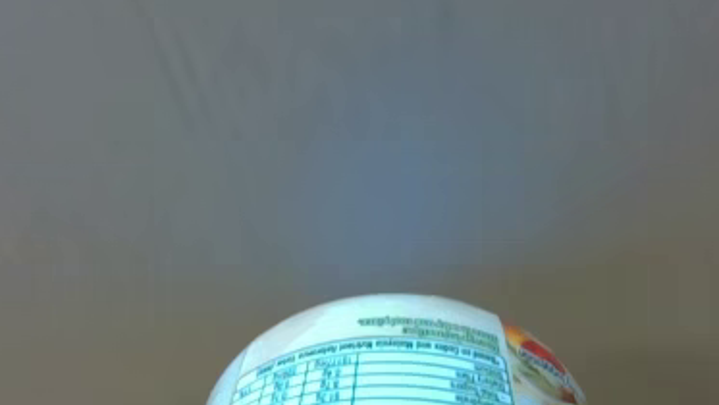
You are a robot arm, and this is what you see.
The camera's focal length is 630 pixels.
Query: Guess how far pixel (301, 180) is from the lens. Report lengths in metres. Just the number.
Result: 0.196
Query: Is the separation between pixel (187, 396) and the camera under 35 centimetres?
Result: yes
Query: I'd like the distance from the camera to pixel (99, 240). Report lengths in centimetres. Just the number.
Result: 21.3
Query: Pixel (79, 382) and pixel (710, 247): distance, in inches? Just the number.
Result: 9.1
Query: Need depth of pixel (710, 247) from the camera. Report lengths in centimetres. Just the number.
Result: 19.3
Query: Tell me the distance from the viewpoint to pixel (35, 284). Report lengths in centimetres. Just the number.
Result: 22.4
